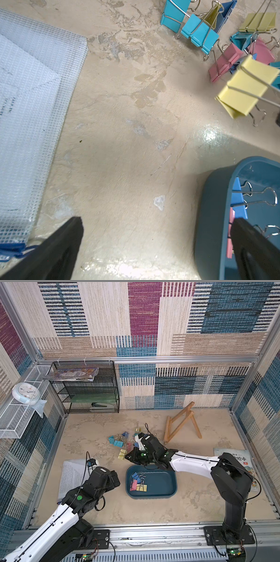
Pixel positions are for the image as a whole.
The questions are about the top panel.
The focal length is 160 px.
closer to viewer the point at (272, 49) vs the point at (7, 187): point at (7, 187)
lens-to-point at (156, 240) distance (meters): 0.189
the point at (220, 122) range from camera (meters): 0.239
